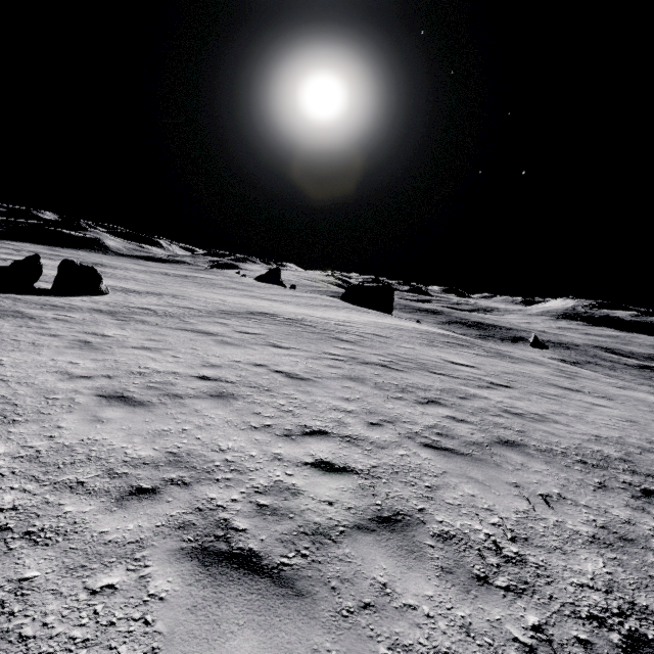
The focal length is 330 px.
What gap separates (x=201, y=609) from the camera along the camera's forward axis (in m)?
2.45

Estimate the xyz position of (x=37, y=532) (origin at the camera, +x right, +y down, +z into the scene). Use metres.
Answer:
(-2.54, 1.81, 2.87)

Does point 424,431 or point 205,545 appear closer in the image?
point 205,545

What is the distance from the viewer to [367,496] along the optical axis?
411cm

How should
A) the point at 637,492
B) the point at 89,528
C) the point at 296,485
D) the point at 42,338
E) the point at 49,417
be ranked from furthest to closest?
the point at 42,338, the point at 637,492, the point at 49,417, the point at 296,485, the point at 89,528

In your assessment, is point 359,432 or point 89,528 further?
point 359,432

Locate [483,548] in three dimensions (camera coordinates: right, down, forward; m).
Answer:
(1.72, 2.42, 3.58)

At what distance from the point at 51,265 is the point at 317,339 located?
49.7 m

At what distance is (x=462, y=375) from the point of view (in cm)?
1255

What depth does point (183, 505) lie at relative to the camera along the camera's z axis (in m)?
3.46

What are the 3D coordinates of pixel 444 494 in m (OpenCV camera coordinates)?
(1.59, 2.27, 4.45)

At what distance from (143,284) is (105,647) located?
43.1 m

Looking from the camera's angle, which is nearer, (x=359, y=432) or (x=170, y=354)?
(x=359, y=432)

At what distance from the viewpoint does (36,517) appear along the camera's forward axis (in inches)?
119

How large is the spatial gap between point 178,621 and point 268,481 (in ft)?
5.86

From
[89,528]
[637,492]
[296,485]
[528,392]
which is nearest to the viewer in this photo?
[89,528]

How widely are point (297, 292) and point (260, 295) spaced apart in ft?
70.2

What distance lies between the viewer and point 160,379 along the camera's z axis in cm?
700

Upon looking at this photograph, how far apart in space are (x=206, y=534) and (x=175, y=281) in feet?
186

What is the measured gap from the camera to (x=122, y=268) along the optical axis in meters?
65.4

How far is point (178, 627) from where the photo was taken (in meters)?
2.30

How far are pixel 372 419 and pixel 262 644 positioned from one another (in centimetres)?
461

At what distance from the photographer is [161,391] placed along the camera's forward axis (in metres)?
6.36
